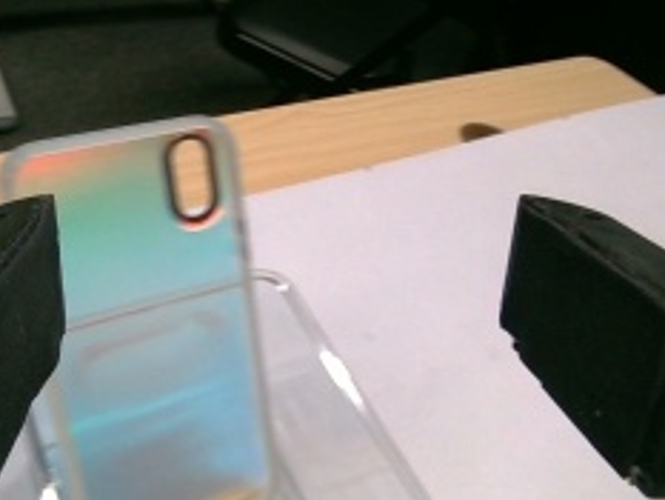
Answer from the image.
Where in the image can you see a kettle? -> Not in view.
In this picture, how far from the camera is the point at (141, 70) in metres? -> 1.521
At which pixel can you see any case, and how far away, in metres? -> (141, 321), 0.198 metres
